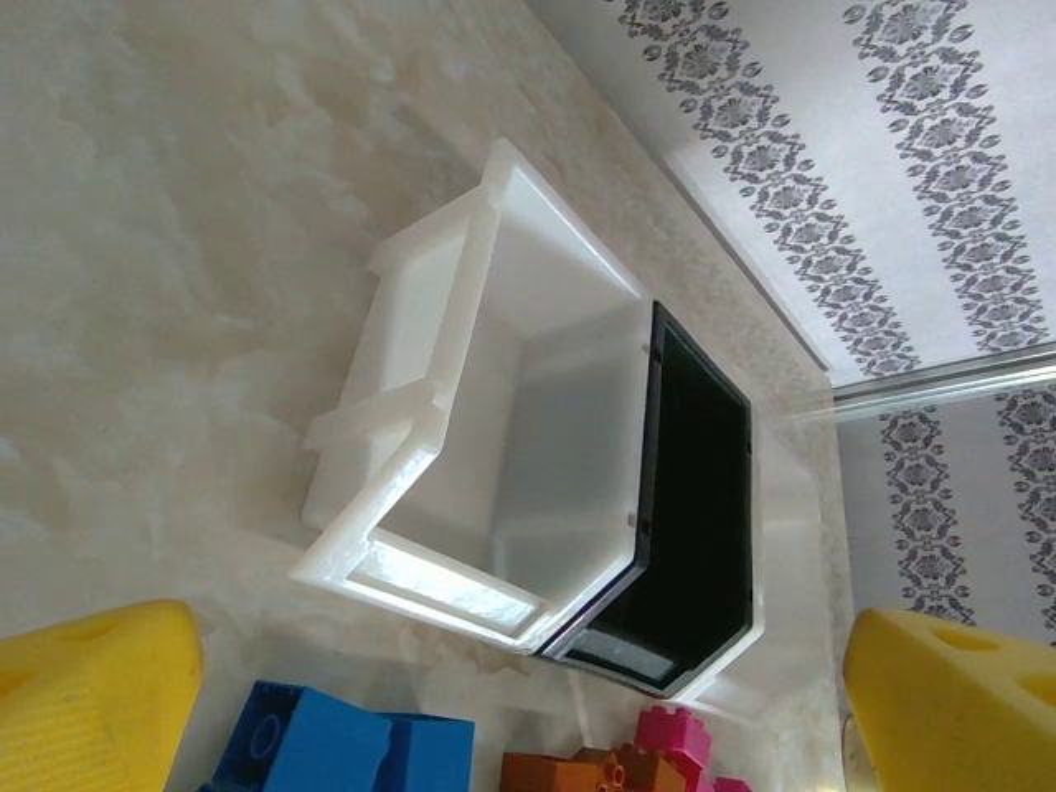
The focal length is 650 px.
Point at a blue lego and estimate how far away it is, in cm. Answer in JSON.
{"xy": [299, 741], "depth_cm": 19.7}
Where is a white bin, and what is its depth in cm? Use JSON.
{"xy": [471, 504], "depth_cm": 31.4}
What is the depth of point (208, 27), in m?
0.26
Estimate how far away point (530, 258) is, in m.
0.32
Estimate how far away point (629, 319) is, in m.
0.33
